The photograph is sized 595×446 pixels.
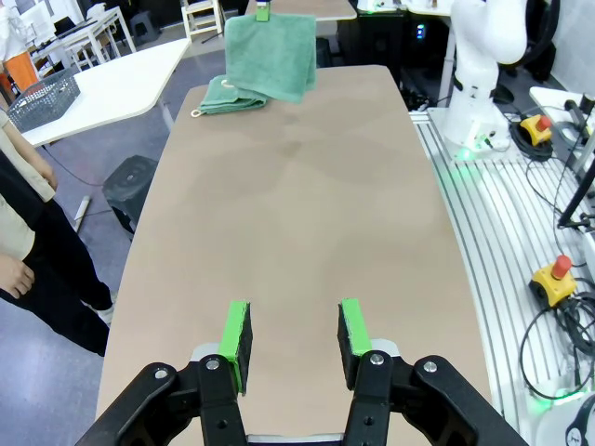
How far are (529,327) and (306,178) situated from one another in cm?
53.9

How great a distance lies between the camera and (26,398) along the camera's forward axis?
1.205 meters

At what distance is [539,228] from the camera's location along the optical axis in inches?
26.06

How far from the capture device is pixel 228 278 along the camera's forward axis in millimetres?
537

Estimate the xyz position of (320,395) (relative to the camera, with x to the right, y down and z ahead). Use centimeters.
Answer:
(3.4, 21.8, 41.3)

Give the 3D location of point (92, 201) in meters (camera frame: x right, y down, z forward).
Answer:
(-1.385, -0.207, 2.025)

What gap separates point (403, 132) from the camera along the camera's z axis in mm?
694

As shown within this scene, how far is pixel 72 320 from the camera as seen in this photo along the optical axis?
34.85 inches

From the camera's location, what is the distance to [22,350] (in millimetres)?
1367

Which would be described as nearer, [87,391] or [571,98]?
[571,98]

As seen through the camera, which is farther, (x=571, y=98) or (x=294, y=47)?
(x=571, y=98)

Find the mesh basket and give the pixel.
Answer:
(42, 98)

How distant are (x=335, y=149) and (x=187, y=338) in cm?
46.4

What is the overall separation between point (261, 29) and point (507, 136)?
71.2 centimetres

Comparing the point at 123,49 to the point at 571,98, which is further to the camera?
the point at 123,49

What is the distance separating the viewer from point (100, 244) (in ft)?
5.870

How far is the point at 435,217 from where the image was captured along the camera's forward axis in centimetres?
55.4

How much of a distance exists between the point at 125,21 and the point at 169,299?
11.664 feet
